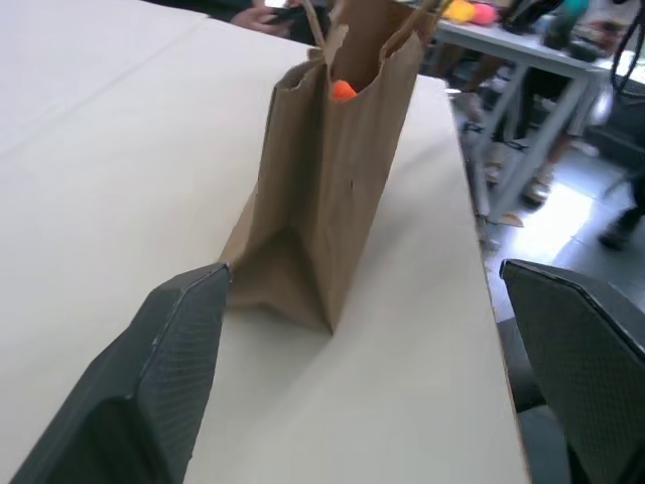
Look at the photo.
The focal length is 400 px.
**Question:** Estimate the camera's range to point 199,331.
(a) 114 millimetres
(b) 36 millimetres
(c) 77 millimetres
(d) 53 millimetres
**Answer:** c

**Question:** Give me the depth of point 203,367.
(a) 170 millimetres
(b) 79 millimetres
**Answer:** b

**Question:** From this vantage point, how far off is point 184,275?
(a) 88 millimetres
(b) 613 millimetres
(c) 321 millimetres
(d) 168 millimetres
**Answer:** a

**Question:** Determine the distance from point 184,275 to point 185,405.
(a) 54 millimetres
(b) 182 millimetres
(c) 29 millimetres
(d) 99 millimetres
**Answer:** c

**Question:** Please verify whether the lens is less than 2000 millimetres from point 558,50.
(a) No
(b) Yes
**Answer:** b

**Question:** Tell me the distance between point 199,382 and point 199,331. No need to be exact.
**Answer:** 10 millimetres

